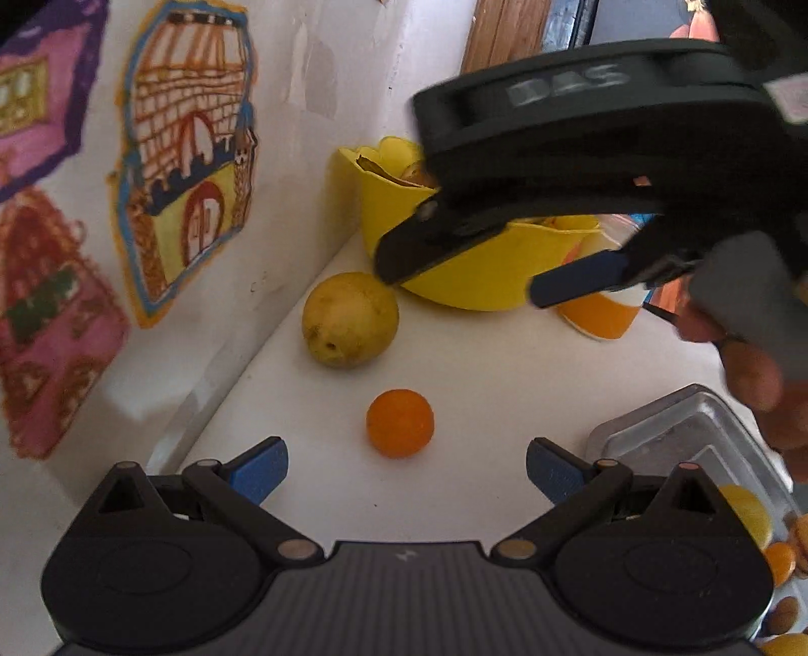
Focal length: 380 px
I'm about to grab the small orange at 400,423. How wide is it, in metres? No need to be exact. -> 0.03 metres
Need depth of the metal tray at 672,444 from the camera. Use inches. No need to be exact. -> 9 inches
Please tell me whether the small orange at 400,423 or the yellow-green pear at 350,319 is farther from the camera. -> the yellow-green pear
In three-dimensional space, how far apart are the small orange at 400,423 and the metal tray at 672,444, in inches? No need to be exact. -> 8 inches
